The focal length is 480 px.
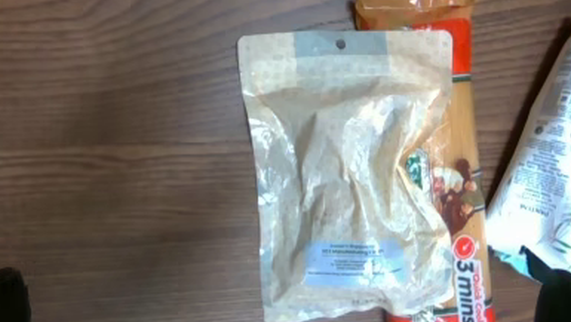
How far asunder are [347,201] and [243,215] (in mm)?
85

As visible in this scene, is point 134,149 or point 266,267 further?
point 266,267

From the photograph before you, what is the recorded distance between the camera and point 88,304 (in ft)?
1.245

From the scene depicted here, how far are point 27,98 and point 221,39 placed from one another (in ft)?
0.504

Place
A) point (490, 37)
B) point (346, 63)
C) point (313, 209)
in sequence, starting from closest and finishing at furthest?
point (346, 63) < point (313, 209) < point (490, 37)

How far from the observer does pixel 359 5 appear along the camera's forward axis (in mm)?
371

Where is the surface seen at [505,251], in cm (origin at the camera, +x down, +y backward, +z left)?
(7.3, -40.2, -17.9)

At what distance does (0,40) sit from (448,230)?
36.3cm

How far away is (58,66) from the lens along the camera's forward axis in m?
0.356

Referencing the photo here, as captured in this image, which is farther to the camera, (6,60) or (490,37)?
(490,37)

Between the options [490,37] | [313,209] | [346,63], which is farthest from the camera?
[490,37]

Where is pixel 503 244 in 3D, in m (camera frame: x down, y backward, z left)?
(0.067, -0.398, -0.176)

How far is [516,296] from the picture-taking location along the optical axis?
1.413ft

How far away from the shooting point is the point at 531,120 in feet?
1.323

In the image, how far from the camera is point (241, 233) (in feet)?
1.281

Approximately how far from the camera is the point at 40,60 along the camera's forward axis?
1.161 ft

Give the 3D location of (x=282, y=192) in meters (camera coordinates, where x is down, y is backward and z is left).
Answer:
(0.024, -0.387, 0.003)

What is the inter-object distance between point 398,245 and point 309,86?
0.445ft

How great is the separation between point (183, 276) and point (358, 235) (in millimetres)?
142

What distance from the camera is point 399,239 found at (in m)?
0.362

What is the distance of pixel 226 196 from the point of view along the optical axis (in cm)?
38.5

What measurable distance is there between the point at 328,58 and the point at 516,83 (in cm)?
17.5

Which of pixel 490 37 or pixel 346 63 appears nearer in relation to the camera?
pixel 346 63
